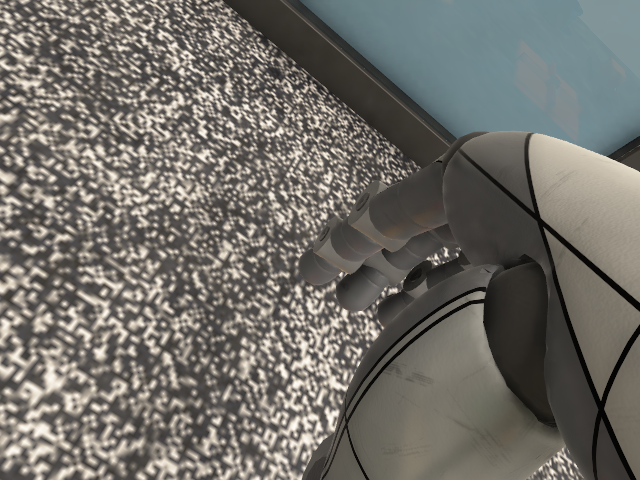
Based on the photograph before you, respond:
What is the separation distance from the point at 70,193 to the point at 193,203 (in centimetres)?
10.1

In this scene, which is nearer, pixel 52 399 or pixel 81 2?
pixel 52 399

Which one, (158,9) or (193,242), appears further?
(158,9)

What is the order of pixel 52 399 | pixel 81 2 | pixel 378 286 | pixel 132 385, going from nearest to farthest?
pixel 378 286 < pixel 52 399 < pixel 132 385 < pixel 81 2

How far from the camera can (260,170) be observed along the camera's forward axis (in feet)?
1.862

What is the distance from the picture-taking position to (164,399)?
15.85 inches

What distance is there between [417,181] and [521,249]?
6.5cm

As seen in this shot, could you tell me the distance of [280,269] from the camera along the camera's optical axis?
20.50 inches

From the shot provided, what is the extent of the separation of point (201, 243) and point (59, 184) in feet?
0.383

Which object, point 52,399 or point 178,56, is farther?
point 178,56

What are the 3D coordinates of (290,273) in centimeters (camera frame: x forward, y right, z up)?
(52.5, -2.7, -3.0)

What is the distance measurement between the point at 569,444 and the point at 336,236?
5.15 inches

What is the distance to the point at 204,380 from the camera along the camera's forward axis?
42.7 centimetres

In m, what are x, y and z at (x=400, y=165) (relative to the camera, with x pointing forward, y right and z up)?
(0.714, 0.099, 0.091)

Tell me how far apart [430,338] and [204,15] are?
24.48 inches

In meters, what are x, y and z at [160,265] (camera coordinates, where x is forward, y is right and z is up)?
(0.452, -0.124, -0.020)

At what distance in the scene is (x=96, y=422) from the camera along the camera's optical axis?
370mm

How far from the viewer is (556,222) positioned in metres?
0.086

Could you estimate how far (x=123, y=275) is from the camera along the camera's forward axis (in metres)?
0.430

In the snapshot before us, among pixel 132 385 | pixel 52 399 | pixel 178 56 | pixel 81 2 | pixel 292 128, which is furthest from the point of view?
pixel 292 128

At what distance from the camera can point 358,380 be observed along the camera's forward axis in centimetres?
10.0

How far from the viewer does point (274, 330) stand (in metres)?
0.485
